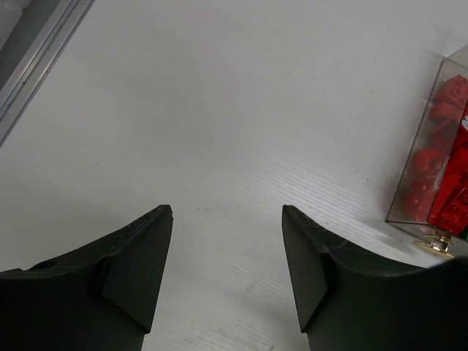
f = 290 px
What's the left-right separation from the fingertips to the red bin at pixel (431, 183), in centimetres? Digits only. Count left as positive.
-20
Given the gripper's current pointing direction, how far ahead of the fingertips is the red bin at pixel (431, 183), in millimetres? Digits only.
89
